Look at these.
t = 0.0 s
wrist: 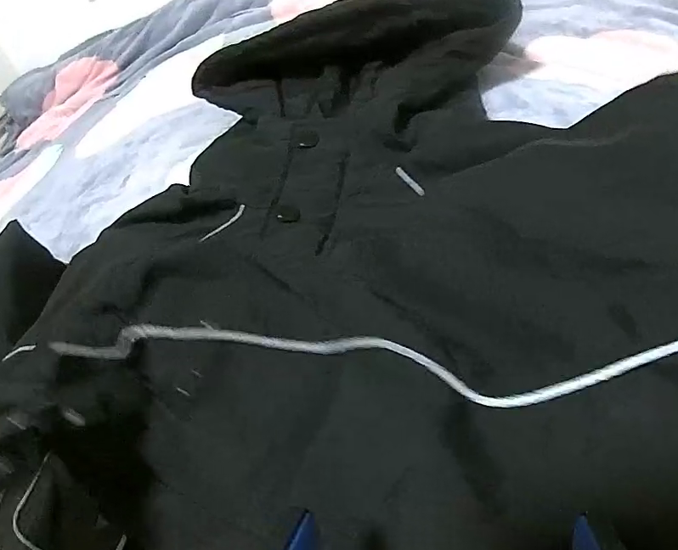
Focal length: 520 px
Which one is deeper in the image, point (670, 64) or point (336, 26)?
point (336, 26)
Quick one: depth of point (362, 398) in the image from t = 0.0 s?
6.1 in
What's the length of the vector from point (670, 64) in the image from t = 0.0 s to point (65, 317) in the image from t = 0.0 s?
19.8 in
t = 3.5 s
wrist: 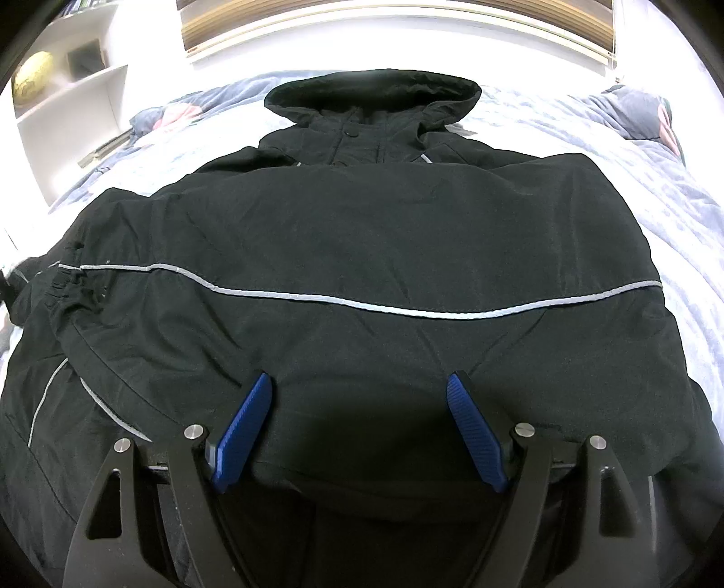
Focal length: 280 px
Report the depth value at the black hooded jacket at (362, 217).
5.8 in
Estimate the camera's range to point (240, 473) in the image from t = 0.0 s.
6.2 in
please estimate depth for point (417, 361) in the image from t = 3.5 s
4.4 in
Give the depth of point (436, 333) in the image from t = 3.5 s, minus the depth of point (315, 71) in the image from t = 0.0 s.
-13.0 in
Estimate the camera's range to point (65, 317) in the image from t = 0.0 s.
13.8 in
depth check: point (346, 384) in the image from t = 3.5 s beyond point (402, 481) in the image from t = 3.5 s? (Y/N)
Y
